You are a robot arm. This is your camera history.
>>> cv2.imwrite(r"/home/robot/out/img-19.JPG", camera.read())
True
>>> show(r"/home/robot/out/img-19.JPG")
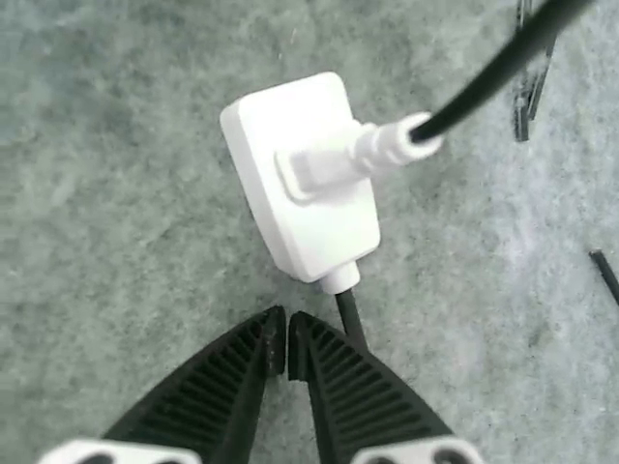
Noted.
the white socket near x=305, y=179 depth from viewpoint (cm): 10.7
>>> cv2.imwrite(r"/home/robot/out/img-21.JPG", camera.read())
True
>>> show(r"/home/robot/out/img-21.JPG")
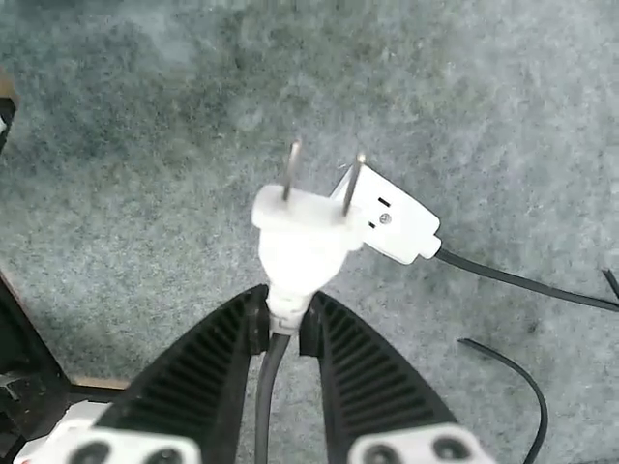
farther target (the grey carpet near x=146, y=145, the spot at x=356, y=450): grey carpet near x=146, y=145
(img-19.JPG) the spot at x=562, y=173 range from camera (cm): 18.5
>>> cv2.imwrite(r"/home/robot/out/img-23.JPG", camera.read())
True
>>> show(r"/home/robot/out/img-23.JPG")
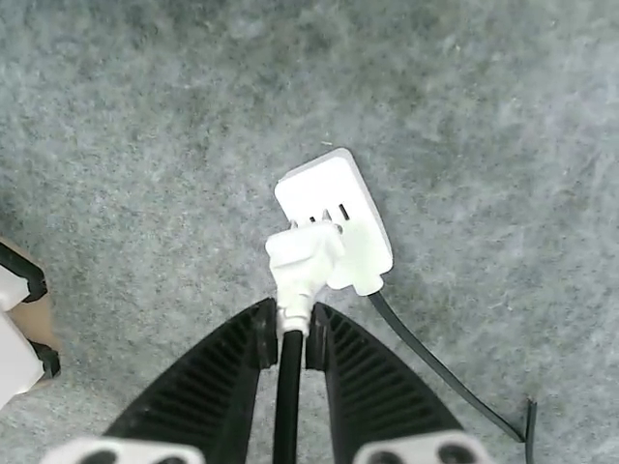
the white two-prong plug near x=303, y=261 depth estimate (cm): 12.2
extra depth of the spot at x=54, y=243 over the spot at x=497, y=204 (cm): 2.9
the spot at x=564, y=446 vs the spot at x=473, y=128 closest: spot at x=473, y=128
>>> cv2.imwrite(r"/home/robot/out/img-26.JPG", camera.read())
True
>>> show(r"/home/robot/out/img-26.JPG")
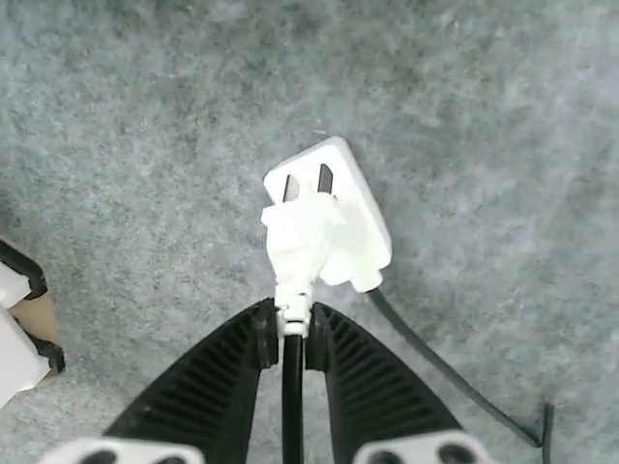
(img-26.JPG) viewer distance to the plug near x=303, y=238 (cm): 11.9
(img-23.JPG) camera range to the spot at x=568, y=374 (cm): 21.5
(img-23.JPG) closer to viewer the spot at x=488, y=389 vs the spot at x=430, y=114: spot at x=430, y=114
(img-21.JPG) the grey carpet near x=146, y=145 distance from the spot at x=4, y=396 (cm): 16.3
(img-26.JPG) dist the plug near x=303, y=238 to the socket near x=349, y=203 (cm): 3.7
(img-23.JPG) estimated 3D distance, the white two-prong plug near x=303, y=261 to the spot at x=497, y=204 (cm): 9.5
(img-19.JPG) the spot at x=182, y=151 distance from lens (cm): 11.2
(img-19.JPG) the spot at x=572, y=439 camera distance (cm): 20.9
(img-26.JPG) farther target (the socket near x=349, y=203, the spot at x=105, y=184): spot at x=105, y=184
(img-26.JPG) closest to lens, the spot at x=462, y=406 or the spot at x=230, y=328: spot at x=230, y=328
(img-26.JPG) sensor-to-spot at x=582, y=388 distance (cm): 20.6
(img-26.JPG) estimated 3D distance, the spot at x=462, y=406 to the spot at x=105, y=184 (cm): 19.9
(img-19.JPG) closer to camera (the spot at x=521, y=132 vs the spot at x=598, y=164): spot at x=521, y=132
